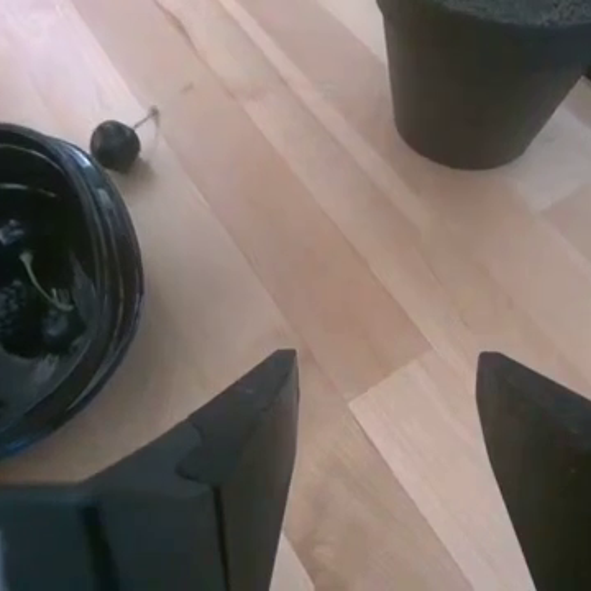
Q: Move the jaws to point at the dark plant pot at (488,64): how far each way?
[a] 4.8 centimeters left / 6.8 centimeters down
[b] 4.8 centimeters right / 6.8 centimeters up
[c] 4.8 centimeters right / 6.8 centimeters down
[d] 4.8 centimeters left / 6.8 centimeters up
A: b
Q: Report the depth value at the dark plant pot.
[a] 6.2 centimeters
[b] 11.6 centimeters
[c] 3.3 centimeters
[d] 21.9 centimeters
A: d
